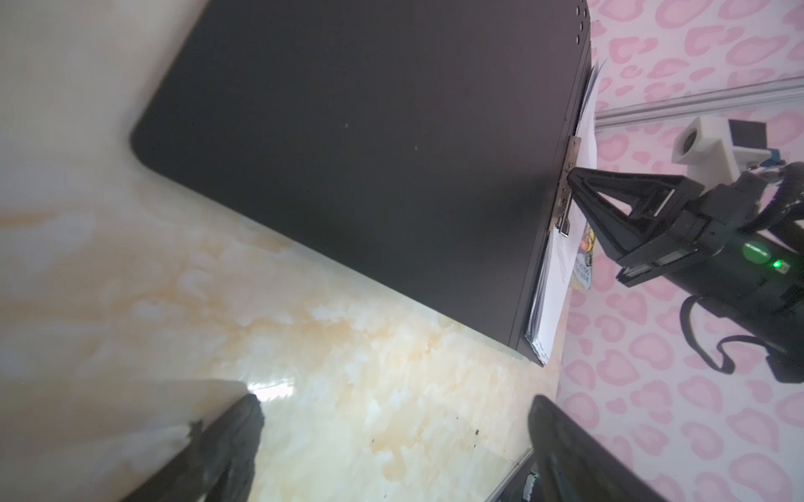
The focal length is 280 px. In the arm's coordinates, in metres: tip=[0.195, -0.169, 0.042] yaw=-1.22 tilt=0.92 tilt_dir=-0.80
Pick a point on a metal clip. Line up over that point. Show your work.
Metal clip: pixel (562, 203)
Spot straight below the gripper: (319, 372)
Gap right in the image ≈ 0.266 m
Gap up in the image ≈ 0.069 m
Image right, in the arm's axes = (cos(yaw), sin(yaw)) = (cos(-1.22), sin(-1.22)) = (0.344, -0.939)
Image up, in the arm's axes = (-sin(yaw), cos(yaw)) = (0.939, 0.344)
Move = gap right * image right + gap up * image up = 0.266 * (0.344, -0.939) + 0.069 * (0.939, 0.344) = (0.156, -0.226) m
Goal = tip + move = (0.195, -0.169) + (0.156, -0.226) = (0.351, -0.395) m
Distance to move = sqrt(0.156^2 + (-0.226)^2) = 0.275 m
Lined up already (within 0.02 m)? 0.275 >= 0.02, so no
